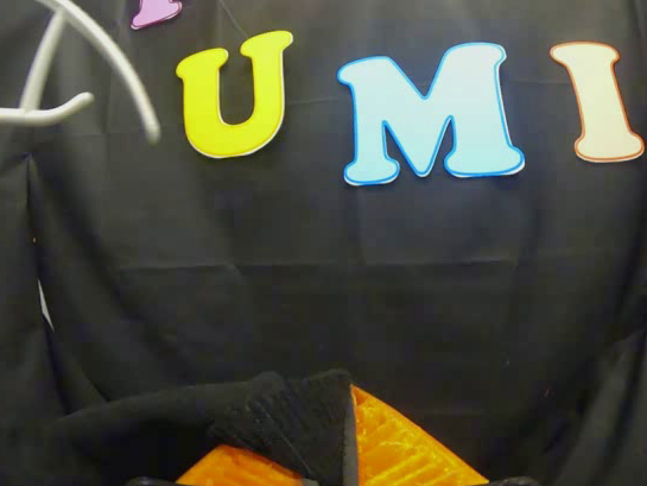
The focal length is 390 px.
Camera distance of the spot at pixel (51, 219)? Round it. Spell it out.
Seventy-eight centimetres
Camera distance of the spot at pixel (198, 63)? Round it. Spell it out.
Seventy-six centimetres
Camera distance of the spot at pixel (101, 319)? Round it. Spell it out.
Seventy-eight centimetres
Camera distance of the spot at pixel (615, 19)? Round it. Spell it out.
Forty-nine centimetres
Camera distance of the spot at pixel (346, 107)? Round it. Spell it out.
Sixty-nine centimetres
